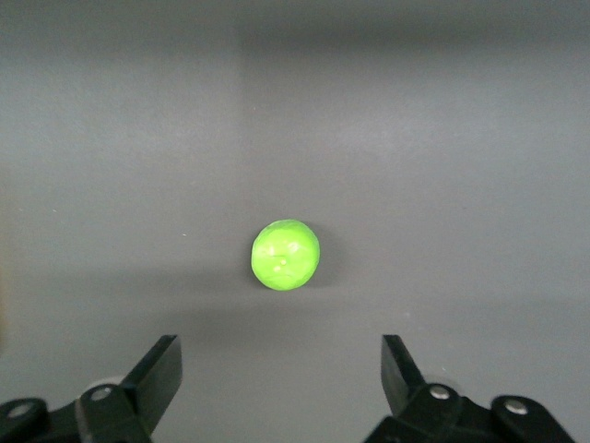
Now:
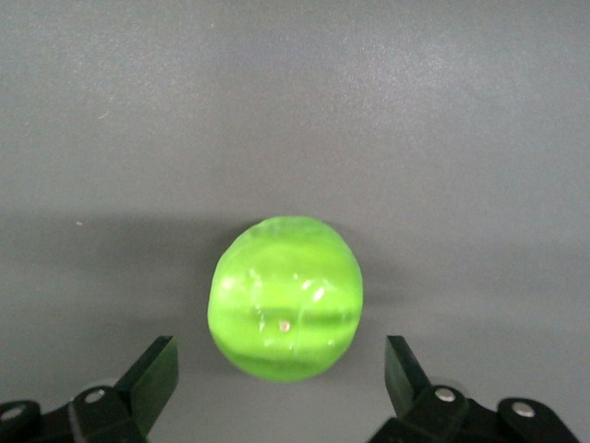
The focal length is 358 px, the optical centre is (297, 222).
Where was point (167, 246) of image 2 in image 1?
[228, 241]
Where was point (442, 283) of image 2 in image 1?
[366, 246]
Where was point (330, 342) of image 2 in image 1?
[303, 269]
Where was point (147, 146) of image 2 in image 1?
[215, 194]
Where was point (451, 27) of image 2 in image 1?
[351, 123]
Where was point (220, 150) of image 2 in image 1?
[249, 192]
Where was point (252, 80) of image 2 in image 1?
[261, 159]
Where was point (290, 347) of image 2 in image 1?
[286, 271]
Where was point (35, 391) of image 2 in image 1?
[169, 321]
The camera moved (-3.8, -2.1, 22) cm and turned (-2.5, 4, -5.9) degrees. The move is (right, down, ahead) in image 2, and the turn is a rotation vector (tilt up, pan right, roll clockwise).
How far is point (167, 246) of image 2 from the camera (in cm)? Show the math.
Same point in image 1: (228, 241)
Lens distortion: small
With the camera's turn undone = (228, 241) rotated by (2.5, -4, 5.9) degrees = (201, 217)
Parallax in x = 201 - 167 = 34 px
Pixels from centre = 201 - 297 = -96 px
Depth = (focal length * move right - pixels from centre * move ahead) / parallax = (358 * (-3.8) - (-96) * 22) / 34 = (-1360.4 - (-2112)) / 34 = 751.6 / 34 = 22.1 cm
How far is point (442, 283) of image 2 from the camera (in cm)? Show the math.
Same point in image 1: (366, 246)
Lens distortion: small
With the camera's turn undone = (366, 246) rotated by (2.5, -4, 5.9) degrees = (338, 236)
Parallax in x = 338 - 442 = -104 px
Pixels from centre = 338 - 297 = 41 px
Depth = (focal length * move right - pixels from centre * move ahead) / parallax = (358 * (-3.8) - 41 * 22) / (-104) = (-1360.4 - 902) / (-104) = -2262.4 / (-104) = 21.8 cm
